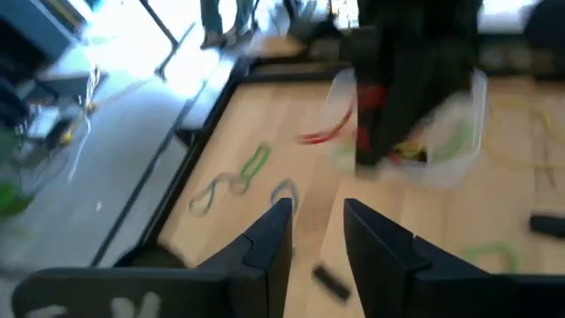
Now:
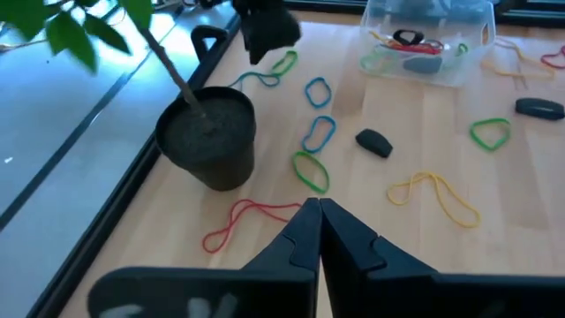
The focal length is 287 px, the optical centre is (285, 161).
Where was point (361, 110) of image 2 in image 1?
[326, 226]
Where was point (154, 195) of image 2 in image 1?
out of view
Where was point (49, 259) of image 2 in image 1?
hidden
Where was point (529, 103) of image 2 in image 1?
[549, 221]
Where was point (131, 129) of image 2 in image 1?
hidden
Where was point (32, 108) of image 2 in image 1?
[113, 157]
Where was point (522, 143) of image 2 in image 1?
hidden
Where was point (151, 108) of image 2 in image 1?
hidden
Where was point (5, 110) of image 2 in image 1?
[96, 161]
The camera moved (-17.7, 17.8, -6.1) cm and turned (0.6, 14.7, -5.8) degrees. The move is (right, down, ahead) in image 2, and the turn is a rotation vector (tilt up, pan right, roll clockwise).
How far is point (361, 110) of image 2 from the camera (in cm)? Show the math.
Same point in image 1: (326, 226)
Lens distortion: small
Without the rotation = (326, 226) rotated by (-0.6, -14.7, 5.8) degrees = (245, 229)
Shift in y = 229 − 110 = 119 px
Pixels from centre = 229 − 161 = 68 px
Depth = (focal length × move down − pixels from centre × move ahead) / shift = (287 × 17.8 − 68 × (-6.1)) / 119 = (5108.6 − (-414.8)) / 119 = 5523.4 / 119 = 46.4 cm
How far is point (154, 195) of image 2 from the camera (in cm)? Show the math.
Same point in image 1: out of view, so can't triangulate
Estimated depth ≈ 40.1 cm
